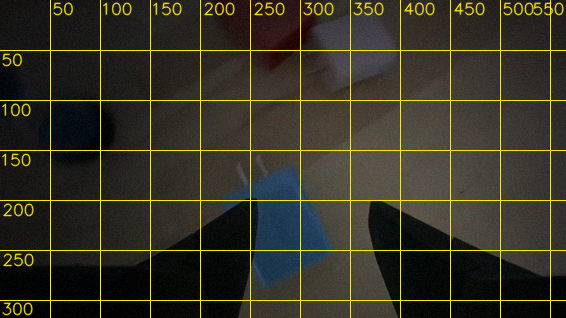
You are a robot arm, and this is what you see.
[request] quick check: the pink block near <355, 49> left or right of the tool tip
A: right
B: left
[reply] A
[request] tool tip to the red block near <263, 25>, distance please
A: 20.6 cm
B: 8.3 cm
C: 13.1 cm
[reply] C
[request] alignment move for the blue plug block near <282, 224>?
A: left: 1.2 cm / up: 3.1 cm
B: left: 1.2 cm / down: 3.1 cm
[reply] B
